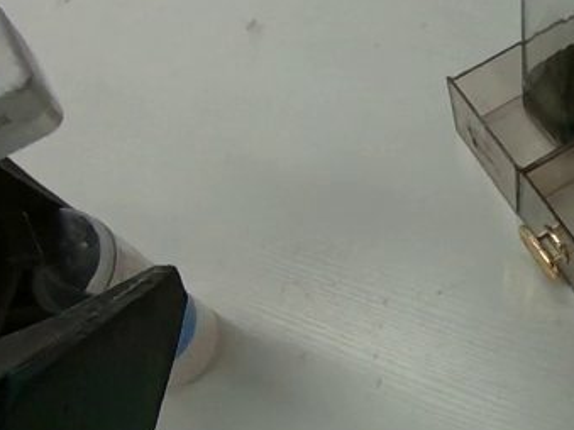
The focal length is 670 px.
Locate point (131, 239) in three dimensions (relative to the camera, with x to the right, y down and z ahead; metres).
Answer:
(-0.111, 0.017, 0.504)

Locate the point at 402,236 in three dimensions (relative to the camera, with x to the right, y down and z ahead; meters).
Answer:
(0.077, 0.014, 0.442)

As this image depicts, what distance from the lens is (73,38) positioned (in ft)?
1.98

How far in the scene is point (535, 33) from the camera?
0.35m

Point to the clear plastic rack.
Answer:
(485, 122)

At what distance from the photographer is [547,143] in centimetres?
43.1

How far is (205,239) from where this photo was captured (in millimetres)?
486

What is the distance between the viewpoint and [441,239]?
0.43m

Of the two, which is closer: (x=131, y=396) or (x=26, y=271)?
(x=131, y=396)

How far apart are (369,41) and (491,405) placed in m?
0.28

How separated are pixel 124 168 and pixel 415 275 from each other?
0.24m

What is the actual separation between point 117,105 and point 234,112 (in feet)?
0.34

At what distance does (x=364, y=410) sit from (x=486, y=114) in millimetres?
215

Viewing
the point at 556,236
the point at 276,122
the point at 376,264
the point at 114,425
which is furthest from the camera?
the point at 276,122

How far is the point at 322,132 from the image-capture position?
0.49 metres

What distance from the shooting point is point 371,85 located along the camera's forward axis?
49.5 centimetres

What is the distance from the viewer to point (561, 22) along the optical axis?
0.33 m

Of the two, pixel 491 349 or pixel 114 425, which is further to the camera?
pixel 491 349
